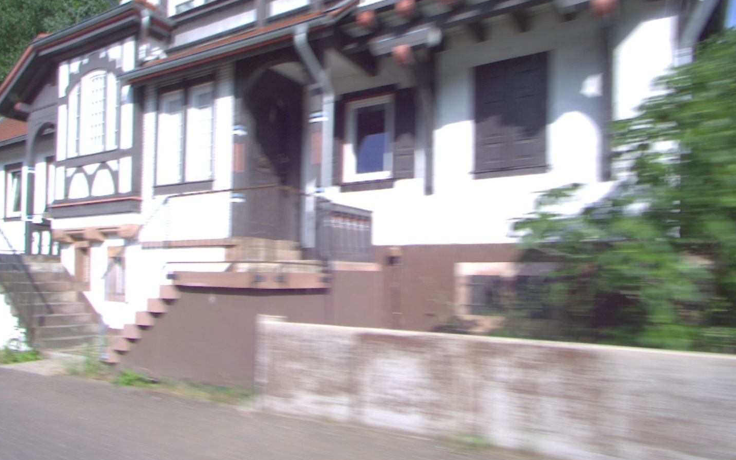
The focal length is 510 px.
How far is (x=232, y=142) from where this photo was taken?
763 centimetres

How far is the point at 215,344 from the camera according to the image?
19.8ft

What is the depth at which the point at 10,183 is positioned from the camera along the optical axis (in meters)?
14.6

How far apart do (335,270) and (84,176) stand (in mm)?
5465

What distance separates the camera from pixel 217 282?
19.6 ft

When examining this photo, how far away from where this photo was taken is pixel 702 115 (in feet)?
12.7

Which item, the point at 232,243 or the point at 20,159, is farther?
the point at 20,159

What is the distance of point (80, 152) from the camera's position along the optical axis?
9.37 meters

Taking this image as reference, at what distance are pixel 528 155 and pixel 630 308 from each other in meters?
2.26

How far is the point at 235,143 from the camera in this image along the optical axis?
7620 mm

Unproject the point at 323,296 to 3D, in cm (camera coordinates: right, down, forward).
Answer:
(-58, 83, 654)

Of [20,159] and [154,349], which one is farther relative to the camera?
[20,159]

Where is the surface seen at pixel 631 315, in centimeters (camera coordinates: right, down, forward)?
(258, 80, 492)

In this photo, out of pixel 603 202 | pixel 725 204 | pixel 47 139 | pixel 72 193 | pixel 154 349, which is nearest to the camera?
pixel 725 204

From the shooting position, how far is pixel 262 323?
4.90 meters

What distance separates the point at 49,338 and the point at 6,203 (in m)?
8.60

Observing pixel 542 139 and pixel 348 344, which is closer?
pixel 348 344

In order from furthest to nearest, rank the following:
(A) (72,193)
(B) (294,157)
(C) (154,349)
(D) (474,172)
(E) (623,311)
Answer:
(A) (72,193) → (B) (294,157) → (D) (474,172) → (C) (154,349) → (E) (623,311)

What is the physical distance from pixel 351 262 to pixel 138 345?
123 inches

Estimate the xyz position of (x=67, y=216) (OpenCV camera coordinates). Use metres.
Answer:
(-5.54, -0.24, 9.38)

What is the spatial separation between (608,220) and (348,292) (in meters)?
3.41

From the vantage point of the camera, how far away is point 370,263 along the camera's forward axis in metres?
7.80

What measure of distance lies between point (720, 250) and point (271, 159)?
20.7 feet
